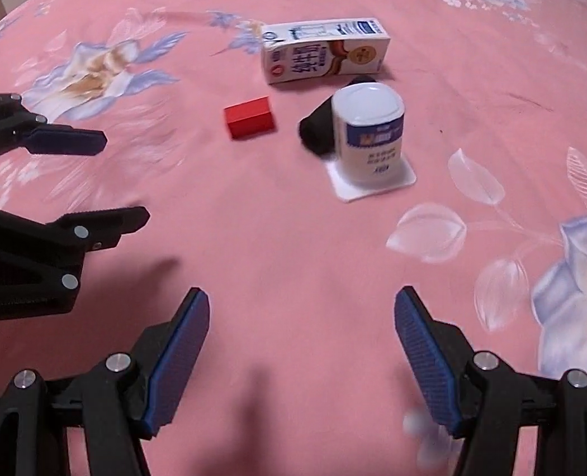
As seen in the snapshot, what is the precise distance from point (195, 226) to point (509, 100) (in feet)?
1.139

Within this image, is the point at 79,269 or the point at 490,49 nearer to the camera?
the point at 79,269

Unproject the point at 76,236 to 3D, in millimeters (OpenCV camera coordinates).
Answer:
(-96, 1, 130)

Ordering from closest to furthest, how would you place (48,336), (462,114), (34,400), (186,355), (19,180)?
(34,400), (186,355), (48,336), (19,180), (462,114)

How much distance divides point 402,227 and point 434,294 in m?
0.052

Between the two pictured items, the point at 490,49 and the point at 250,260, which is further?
the point at 490,49

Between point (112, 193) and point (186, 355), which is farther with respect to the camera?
point (112, 193)

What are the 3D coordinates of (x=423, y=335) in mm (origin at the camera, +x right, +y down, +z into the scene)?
(36, 28, 90)

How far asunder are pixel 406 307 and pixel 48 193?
274 mm

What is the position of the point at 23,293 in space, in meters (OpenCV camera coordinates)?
(-0.101, 0.023, 0.098)

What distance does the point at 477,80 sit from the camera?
32.1 centimetres

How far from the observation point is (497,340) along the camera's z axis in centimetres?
18.0

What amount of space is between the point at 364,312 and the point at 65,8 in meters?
0.786

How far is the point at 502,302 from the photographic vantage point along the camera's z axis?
0.193 m

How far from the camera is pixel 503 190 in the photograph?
239 mm

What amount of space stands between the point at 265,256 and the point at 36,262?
0.450ft

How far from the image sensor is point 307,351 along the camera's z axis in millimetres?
178

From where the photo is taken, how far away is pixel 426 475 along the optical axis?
0.438 ft

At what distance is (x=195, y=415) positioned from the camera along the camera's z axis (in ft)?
0.497

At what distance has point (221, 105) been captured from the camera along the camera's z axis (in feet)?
0.961

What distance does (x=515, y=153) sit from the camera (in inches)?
10.34

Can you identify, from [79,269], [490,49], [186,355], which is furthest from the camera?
[490,49]

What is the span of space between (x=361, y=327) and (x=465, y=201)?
128 mm
